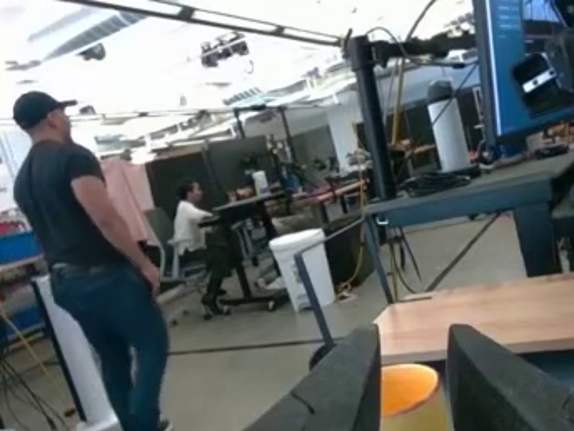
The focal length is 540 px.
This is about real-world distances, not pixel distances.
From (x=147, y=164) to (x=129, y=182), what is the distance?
202mm

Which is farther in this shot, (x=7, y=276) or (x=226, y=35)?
(x=226, y=35)

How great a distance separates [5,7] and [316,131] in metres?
2.44

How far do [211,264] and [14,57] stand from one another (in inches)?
87.09

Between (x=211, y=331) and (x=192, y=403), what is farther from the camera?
(x=211, y=331)

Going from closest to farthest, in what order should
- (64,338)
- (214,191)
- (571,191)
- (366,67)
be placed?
(571,191)
(366,67)
(64,338)
(214,191)

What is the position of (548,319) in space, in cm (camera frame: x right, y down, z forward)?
(27.6, 11.0, 53.3)

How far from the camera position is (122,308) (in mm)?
2043

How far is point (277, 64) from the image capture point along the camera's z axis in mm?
4965

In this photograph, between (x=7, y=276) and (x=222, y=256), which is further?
(x=222, y=256)

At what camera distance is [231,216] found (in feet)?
13.54

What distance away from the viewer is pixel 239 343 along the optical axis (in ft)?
11.30

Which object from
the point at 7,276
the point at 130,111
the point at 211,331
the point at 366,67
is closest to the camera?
the point at 366,67

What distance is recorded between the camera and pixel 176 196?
14.022 feet

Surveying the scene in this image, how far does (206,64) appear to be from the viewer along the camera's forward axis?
5013 mm

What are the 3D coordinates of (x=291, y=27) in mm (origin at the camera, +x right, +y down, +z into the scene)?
(52, -1532, 4568)

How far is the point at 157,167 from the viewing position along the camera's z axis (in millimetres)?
4271

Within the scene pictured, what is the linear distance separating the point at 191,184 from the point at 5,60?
1650 mm

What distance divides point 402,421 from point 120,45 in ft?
16.24

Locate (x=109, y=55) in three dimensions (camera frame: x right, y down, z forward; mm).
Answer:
(-1444, -1310, 4811)

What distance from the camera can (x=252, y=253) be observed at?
13.780ft

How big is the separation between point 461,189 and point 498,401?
0.79 m

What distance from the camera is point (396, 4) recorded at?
4.38 m
